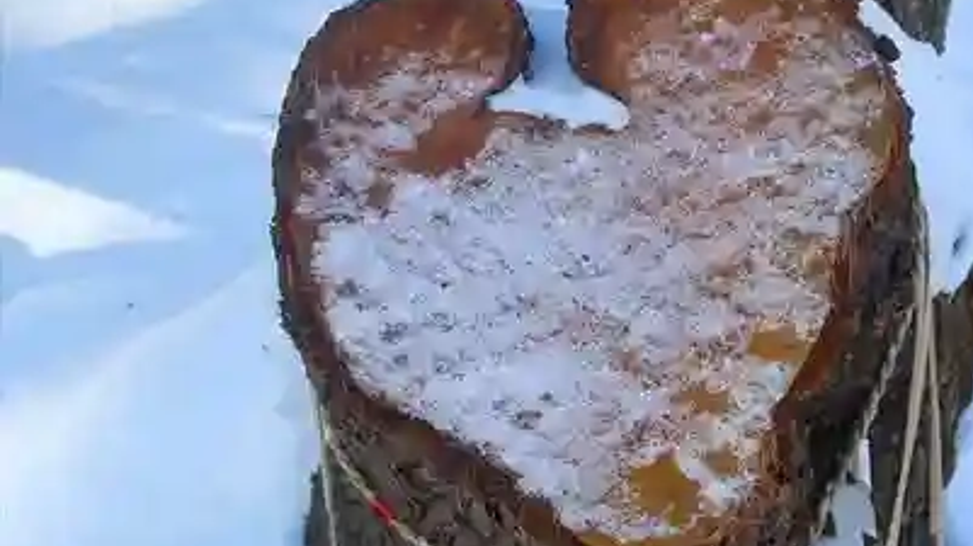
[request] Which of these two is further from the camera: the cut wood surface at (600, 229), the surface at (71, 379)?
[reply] The surface at (71, 379)
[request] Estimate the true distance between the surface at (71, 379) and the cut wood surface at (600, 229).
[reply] 0.84 m
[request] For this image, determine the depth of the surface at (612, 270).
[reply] 2.08 m
